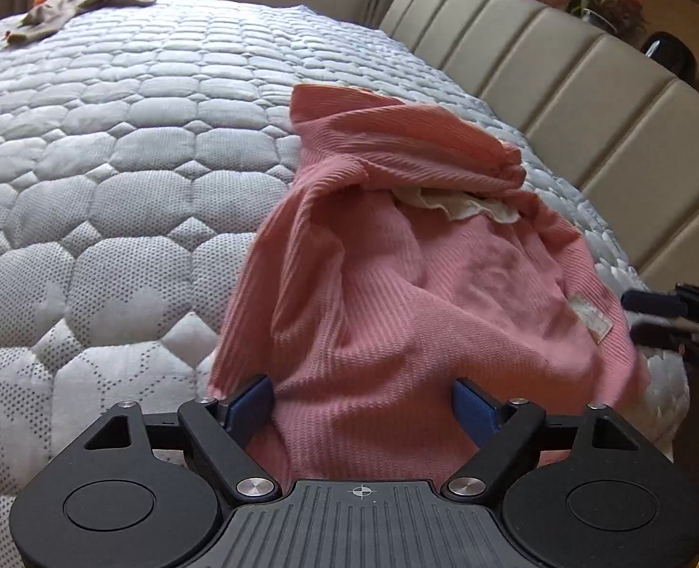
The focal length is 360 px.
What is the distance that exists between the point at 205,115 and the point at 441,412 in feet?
1.028

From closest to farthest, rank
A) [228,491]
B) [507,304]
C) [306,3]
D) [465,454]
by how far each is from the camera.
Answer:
[228,491]
[465,454]
[507,304]
[306,3]

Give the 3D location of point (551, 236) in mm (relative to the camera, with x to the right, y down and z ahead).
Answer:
(203, -50, 319)

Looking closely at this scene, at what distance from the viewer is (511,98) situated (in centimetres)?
65.9

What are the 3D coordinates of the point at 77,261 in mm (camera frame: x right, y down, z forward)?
(-150, -14, 157)

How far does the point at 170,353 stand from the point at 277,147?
8.34 inches

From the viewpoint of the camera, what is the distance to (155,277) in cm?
16.6

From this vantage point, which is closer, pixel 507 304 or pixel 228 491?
pixel 228 491

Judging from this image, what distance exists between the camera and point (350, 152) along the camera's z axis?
0.248 metres

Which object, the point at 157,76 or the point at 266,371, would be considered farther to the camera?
the point at 157,76

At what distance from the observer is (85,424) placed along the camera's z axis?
4.24 inches

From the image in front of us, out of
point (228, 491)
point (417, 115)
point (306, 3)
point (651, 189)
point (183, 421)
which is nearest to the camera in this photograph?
point (228, 491)

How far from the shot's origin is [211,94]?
0.327m

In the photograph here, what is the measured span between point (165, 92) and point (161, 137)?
106mm

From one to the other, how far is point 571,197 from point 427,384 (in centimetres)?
55.8

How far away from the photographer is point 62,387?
0.372 feet

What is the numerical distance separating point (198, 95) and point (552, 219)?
0.391 m

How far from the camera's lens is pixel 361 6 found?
5.408 ft

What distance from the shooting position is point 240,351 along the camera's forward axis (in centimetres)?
13.5

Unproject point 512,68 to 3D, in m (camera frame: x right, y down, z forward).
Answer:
(0.362, -0.493, 0.646)

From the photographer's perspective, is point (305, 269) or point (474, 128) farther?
point (474, 128)

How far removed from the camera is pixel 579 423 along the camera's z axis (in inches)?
3.17

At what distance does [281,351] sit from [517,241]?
0.232 meters
